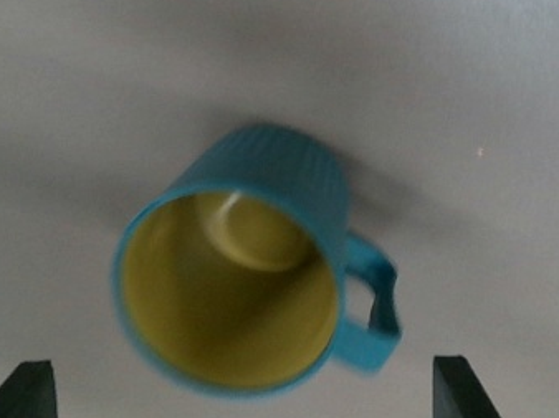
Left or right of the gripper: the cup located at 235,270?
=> left
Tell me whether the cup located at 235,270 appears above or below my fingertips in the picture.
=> above
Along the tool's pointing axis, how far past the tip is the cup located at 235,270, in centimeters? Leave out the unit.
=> 13.3
